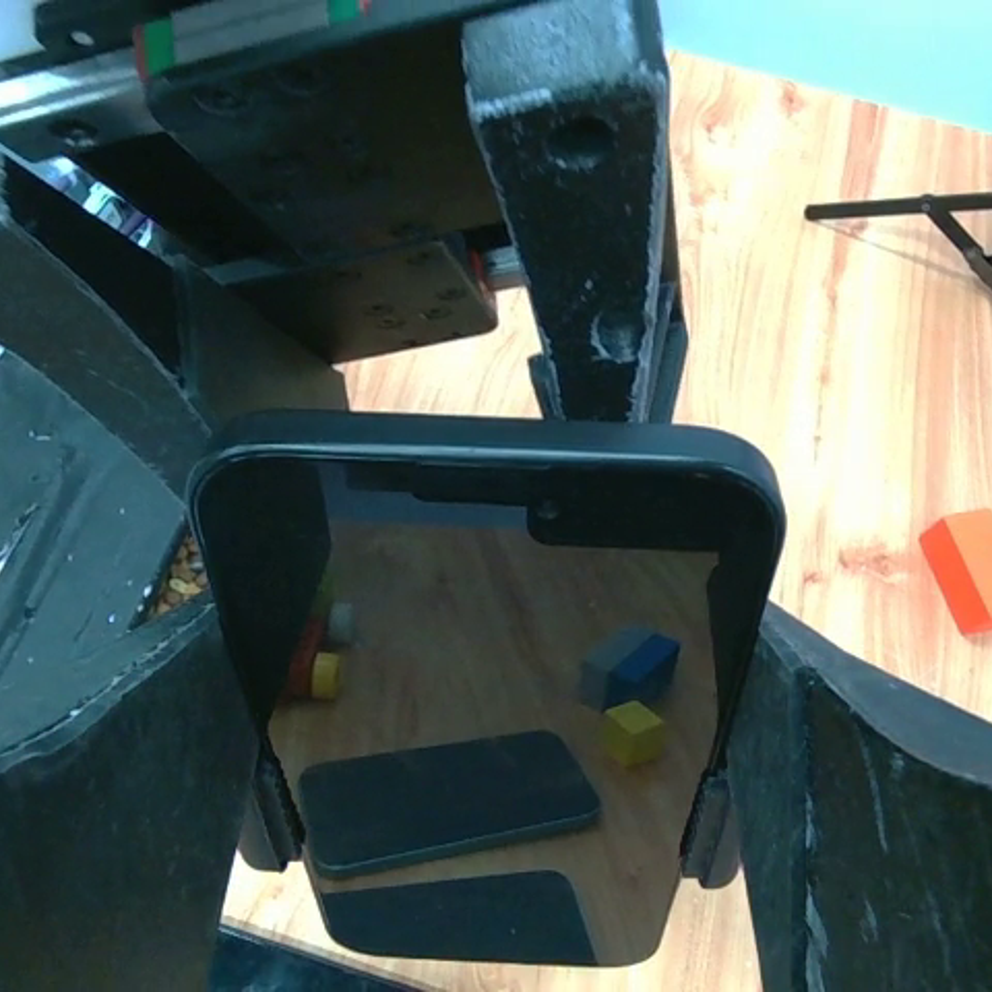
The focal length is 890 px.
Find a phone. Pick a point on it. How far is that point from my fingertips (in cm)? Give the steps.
Where the fingertips would meet: at (492, 598), depth: about 14.9 cm
Phone: at (490, 579), depth: about 10.9 cm
Ahead = object depth - fingertip depth = 10.9 - 14.9 = -4.0 cm
Right of the fingertips: about 0.1 cm
Down from the fingertips: about -0.7 cm
Straight-line distance = sqrt(ahead^2 + right^2 + down^2) = sqrt((-4.0)^2 + 0.1^2 + (-0.7)^2) = 4.1 cm
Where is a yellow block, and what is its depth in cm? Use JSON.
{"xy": [631, 722], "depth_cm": 12.2}
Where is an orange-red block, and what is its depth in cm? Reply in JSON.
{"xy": [966, 546], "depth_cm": 39.5}
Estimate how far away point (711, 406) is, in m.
0.447
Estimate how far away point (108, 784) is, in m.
0.091
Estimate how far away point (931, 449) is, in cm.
44.7
